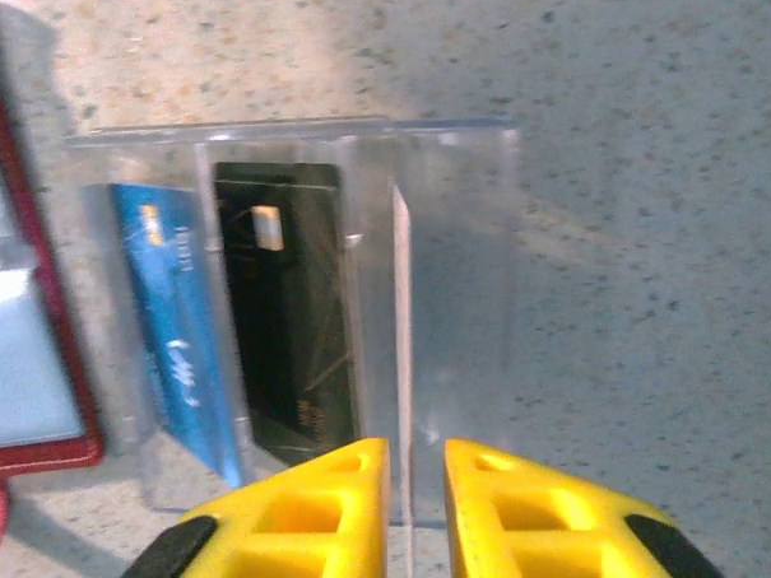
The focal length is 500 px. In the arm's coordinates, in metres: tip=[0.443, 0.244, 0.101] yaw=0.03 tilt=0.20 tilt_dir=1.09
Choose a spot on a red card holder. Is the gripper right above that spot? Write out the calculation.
Red card holder: pixel (80, 451)
Where the gripper would land: (391, 308)
Gap right in the image: about -0.114 m
Gap up in the image: about -0.050 m
Image right, in the arm's axes = (cos(yaw), sin(yaw)) = (cos(0.03), sin(0.03)) = (1.000, 0.030)
Image up, in the arm's axes = (-sin(yaw), cos(yaw)) = (-0.030, 1.000)
Move = gap right * image right + gap up * image up = -0.114 * (1.000, 0.030) + (-0.050) * (-0.030, 1.000) = (-0.113, -0.053) m
Target = tip + move = (0.443, 0.244) + (-0.113, -0.053) = (0.330, 0.191) m
Distance to move = sqrt((-0.113)^2 + (-0.053)^2) = 0.125 m
Lined up (within 0.02 m)? 0.125 >= 0.02, so no
